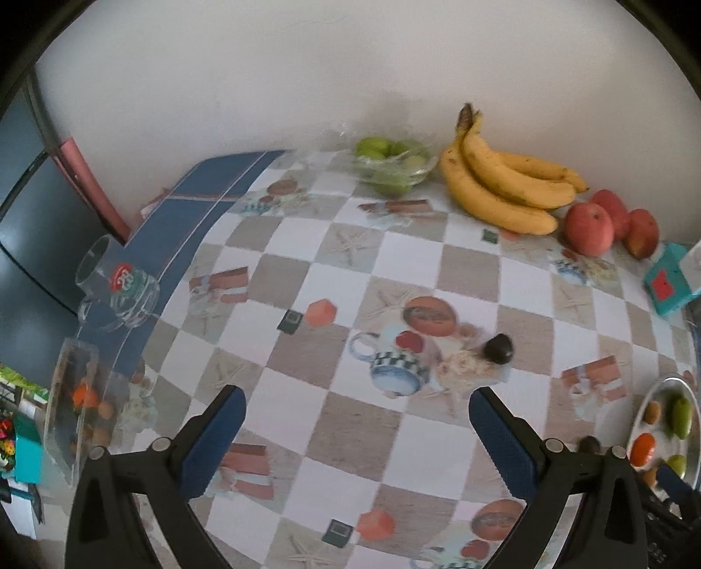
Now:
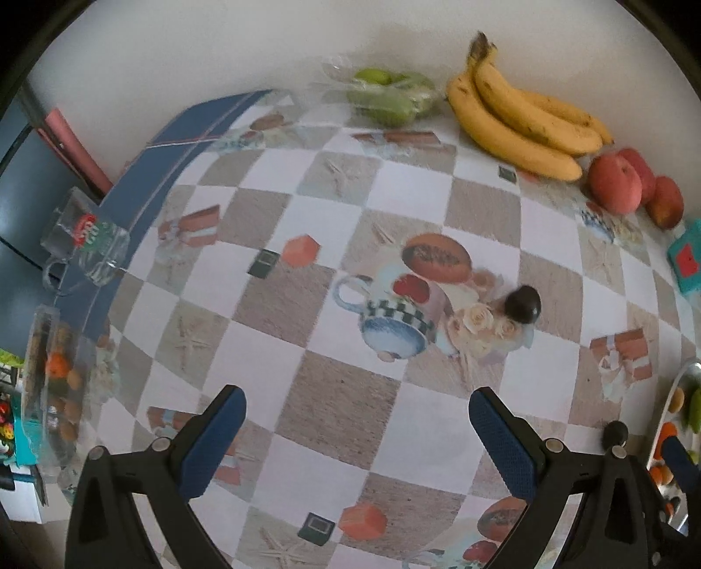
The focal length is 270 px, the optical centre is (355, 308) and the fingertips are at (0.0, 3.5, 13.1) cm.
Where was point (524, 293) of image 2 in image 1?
[499, 340]
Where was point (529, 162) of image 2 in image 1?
[509, 222]
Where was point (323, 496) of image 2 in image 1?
[343, 504]
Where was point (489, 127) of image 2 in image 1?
[474, 195]
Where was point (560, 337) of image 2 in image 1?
[532, 372]
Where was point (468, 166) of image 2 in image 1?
[456, 232]
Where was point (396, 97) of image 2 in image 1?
[396, 171]
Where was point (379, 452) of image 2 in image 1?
[388, 467]
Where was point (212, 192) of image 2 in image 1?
[238, 254]
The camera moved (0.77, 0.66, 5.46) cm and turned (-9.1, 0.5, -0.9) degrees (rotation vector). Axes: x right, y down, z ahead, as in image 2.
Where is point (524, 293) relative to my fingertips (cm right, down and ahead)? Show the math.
Match in image 1: (499, 340)
Lens distortion: too large to triangulate
Estimated depth ≈ 15.8 cm
Right of the camera ≈ 11.6 cm
Down from the camera ≈ -1.0 cm
From the fingertips = (right, down, depth) - fingertips = (11.6, -1.0, 15.8) - (0.0, 3.5, 13.1) = (11.6, -4.5, 2.7) cm
If I closed now, would that point be between the fingertips? no
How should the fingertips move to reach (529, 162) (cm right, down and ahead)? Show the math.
Match in image 1: (509, 222)
Lens distortion: too large to triangulate
Estimated depth ≈ 20.1 cm
Right of the camera ≈ 17.7 cm
Down from the camera ≈ -14.8 cm
From the fingertips = (right, down, depth) - fingertips = (17.7, -14.8, 20.1) - (0.0, 3.5, 13.1) = (17.7, -18.3, 7.0) cm
If I closed now, would that point be between the fingertips? no
